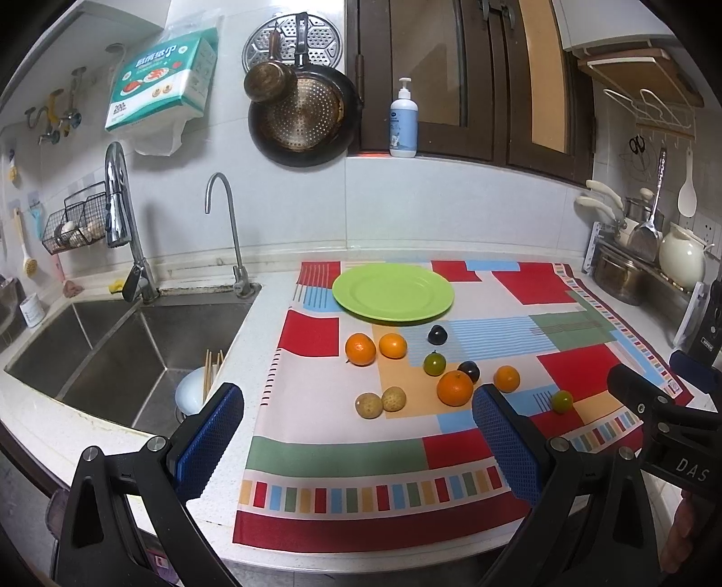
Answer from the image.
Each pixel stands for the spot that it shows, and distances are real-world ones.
Prompt: Pixel <154, 249> to pixel <416, 87>, how far?
Response: Close to 76.5 cm.

Prompt: Estimate depth: pixel <151, 162>.
Response: Pixel <151, 162> sits about 45.4 cm away.

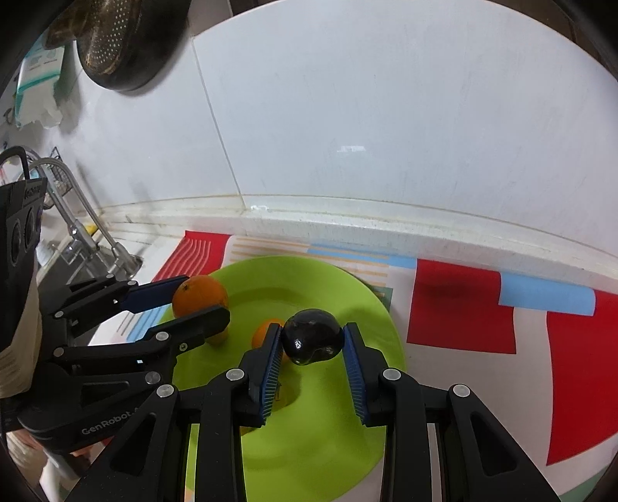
Prompt: Pixel <410, 420> to pixel <453, 232>, how far?
Response: Close to 17.0 cm.

Prompt: Estimate depth: pixel <188, 98>.
Response: Pixel <188, 98> sits about 16.5 cm away.

